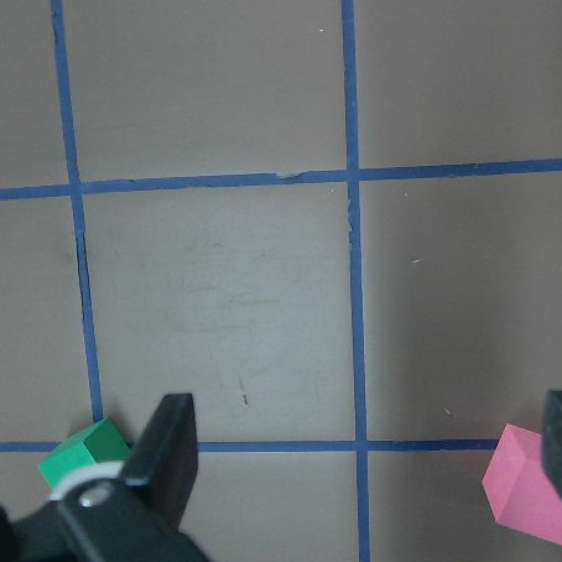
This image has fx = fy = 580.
If this photo were rotated 90 degrees clockwise, would the green cube located at column 98, row 443 be above or below the pink cube located at column 527, row 505?
Options: above | below
above
Would a person facing the camera need to reach to their right to get the pink cube located at column 527, row 505?
Options: no | yes
no
Shifting the gripper to the camera's right: is that moving closer to the green cube located at column 98, row 443?
Options: yes | no
no
